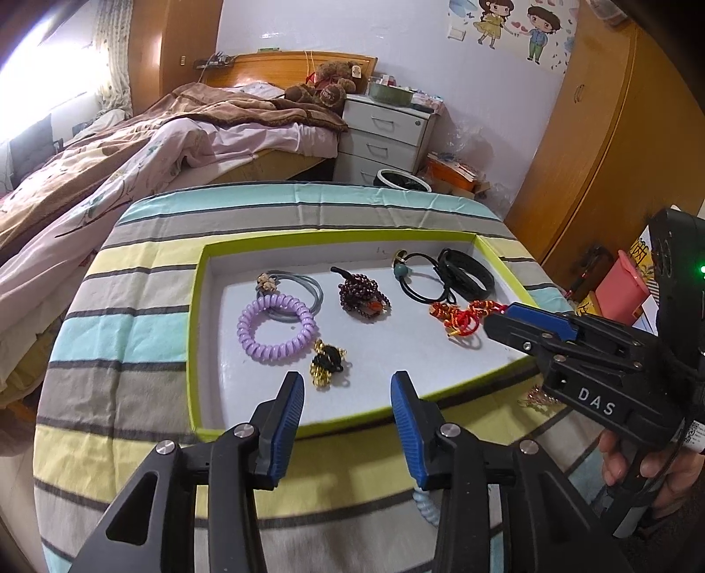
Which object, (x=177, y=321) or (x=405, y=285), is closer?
(x=177, y=321)

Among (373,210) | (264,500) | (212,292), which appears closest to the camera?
(264,500)

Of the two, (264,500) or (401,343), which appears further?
(401,343)

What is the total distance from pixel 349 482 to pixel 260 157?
940 millimetres

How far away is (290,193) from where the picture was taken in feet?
1.060

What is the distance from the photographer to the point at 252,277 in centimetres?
21.8

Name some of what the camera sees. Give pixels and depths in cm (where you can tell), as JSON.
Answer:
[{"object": "purple coil", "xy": [276, 329], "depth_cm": 18.9}, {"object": "gold-black charm", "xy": [327, 362], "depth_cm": 16.4}, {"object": "garnet bracelet", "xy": [364, 296]}]

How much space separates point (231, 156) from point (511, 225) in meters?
1.426

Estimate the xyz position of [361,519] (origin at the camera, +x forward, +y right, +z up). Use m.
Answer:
(0.118, 0.006, -0.117)

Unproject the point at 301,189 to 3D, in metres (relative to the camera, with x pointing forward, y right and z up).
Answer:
(0.332, -0.065, 0.158)

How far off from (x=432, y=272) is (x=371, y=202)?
0.470 feet

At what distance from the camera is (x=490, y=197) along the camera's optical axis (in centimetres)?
143.3

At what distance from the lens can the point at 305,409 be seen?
15.5 centimetres

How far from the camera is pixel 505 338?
15.3cm

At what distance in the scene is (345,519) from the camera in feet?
0.383

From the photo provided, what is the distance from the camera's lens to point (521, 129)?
1.070m

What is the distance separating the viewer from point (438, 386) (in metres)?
0.181

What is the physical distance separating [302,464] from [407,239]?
21.5cm
